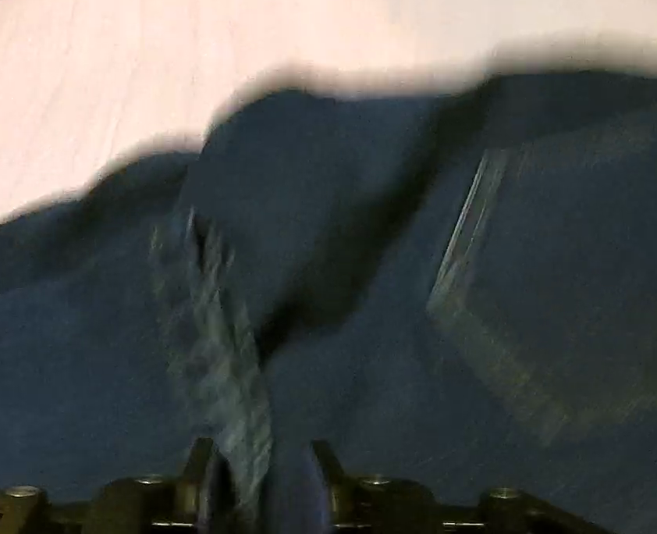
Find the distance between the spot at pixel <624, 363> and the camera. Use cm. 14.0 cm.
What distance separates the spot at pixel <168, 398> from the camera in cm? 15.5 cm.
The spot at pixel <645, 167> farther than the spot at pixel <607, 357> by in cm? 5.4 cm.
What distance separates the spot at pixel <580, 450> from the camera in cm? 12.9 cm.
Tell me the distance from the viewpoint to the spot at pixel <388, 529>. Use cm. 7.8 cm.
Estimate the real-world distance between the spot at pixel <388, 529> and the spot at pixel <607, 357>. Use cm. 9.4 cm.
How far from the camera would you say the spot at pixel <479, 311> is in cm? 16.0 cm.
